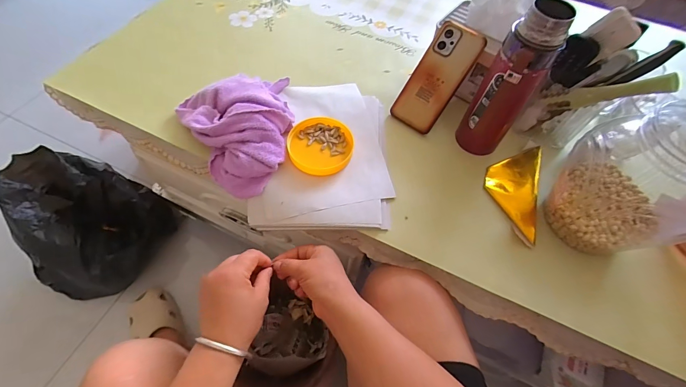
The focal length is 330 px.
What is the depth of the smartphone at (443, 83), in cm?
51.9
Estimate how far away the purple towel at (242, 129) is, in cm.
49.0
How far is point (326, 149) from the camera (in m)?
0.49
